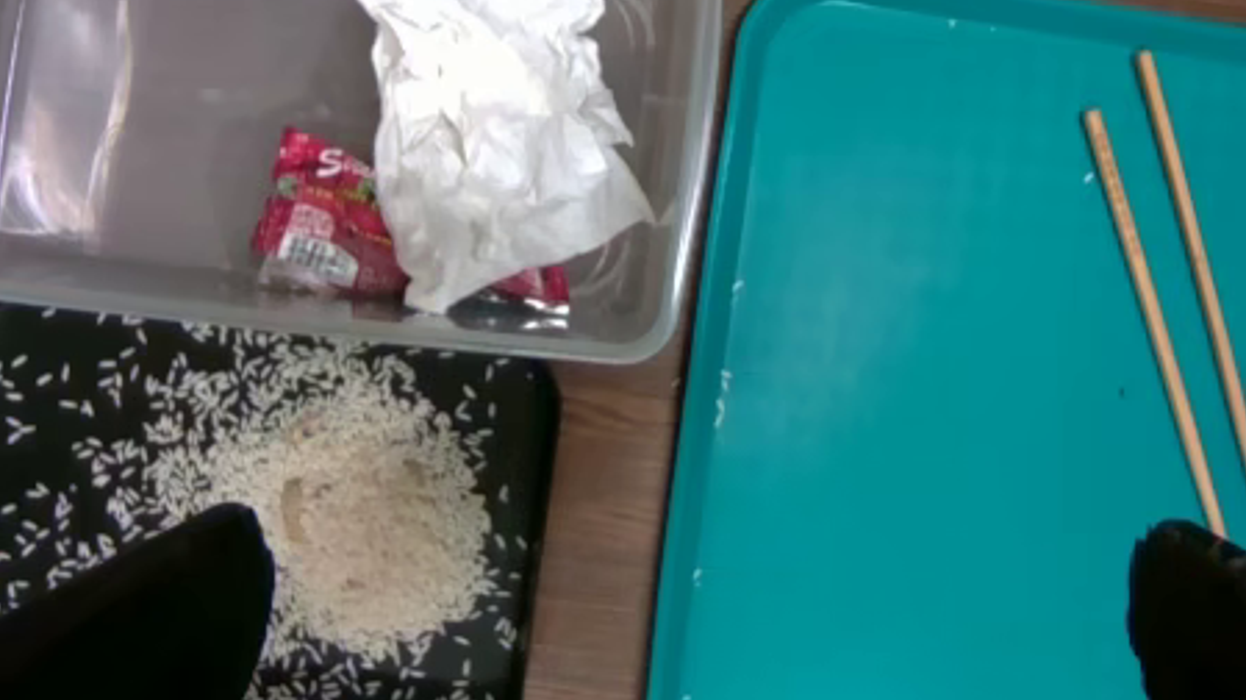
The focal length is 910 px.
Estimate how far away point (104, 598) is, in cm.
7.1
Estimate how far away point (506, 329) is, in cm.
37.9
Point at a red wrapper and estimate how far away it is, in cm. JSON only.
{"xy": [323, 245], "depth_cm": 37.6}
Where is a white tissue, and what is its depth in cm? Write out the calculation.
Position in the image: (509, 190)
Edges: (376, 140), (603, 89)
Apparent span = sqrt((603 - 376)**2 + (140 - 89)**2) = 233 px
True span ~ 9.7 cm
Depth = focal length * true span / apparent span = 910 * 9.7 / 233 = 37.9 cm
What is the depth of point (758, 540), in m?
0.414
